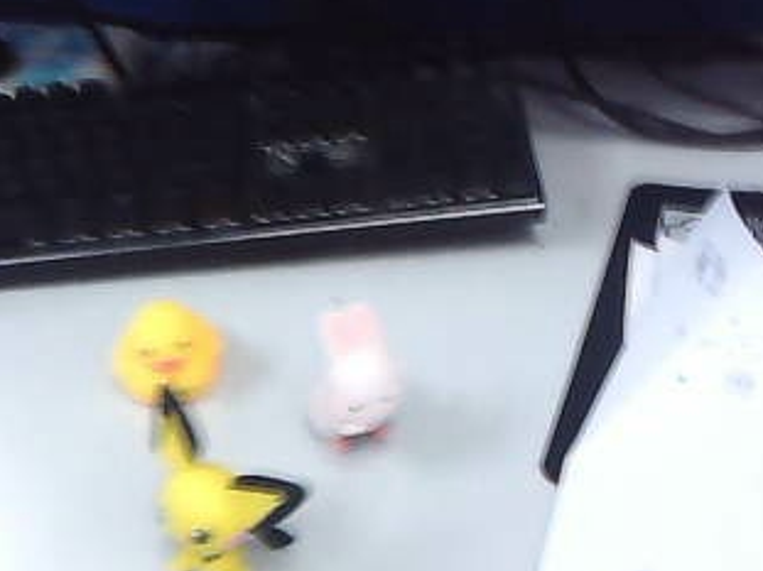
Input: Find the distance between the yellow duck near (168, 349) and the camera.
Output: Its depth is about 45.5 cm.
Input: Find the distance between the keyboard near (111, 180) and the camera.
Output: Its depth is about 55.0 cm.
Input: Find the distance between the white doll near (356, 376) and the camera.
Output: Its depth is about 40.1 cm.
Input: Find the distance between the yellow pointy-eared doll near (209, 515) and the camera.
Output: Its depth is about 36.7 cm.
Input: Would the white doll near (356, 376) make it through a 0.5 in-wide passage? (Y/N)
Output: N
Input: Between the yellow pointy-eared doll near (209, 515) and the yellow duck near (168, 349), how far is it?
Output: approx 10.0 cm
